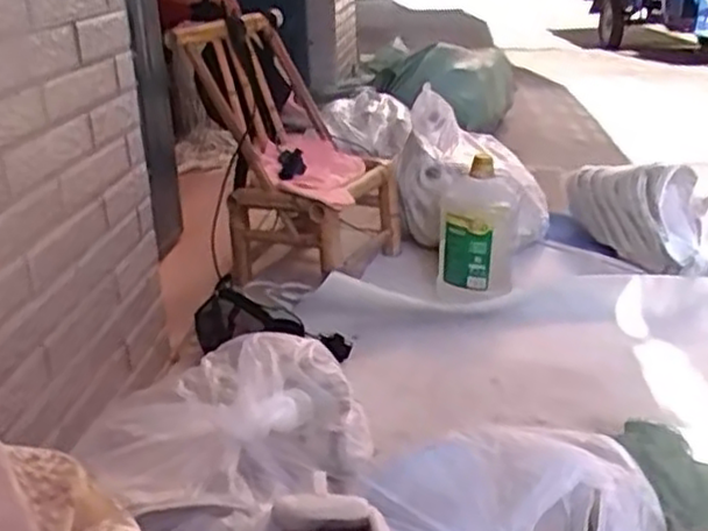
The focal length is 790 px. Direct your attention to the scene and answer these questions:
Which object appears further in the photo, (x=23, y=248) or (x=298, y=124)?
(x=298, y=124)

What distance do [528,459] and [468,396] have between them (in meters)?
0.68

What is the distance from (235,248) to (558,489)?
1227 mm

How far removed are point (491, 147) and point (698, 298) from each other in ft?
2.19

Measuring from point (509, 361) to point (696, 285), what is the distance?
57.5 cm

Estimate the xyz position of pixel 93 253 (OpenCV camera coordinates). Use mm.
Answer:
(-408, -19, 1218)

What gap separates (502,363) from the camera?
1.55 metres

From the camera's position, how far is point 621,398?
4.811ft

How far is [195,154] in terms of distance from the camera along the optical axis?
2.83m

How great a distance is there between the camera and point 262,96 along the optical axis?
199.6cm

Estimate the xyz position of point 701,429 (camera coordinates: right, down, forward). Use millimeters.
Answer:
(599, 282, 1378)

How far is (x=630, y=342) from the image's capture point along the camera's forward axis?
1.66m

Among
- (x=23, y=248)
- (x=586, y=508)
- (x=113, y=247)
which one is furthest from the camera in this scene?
(x=113, y=247)

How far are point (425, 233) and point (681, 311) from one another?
632 mm

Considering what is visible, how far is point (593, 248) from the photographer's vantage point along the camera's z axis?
84.37 inches

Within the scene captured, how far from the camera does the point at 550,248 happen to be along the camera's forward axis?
208.7cm

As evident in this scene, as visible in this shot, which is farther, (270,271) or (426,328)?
(270,271)

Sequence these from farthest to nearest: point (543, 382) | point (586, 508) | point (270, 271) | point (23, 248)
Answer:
point (270, 271)
point (543, 382)
point (23, 248)
point (586, 508)

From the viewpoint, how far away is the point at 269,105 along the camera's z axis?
2.02m

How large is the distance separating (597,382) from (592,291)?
0.37 m

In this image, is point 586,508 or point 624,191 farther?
point 624,191

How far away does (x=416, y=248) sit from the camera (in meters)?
2.11

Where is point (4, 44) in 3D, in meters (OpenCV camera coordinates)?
(-0.429, -0.271, 0.950)
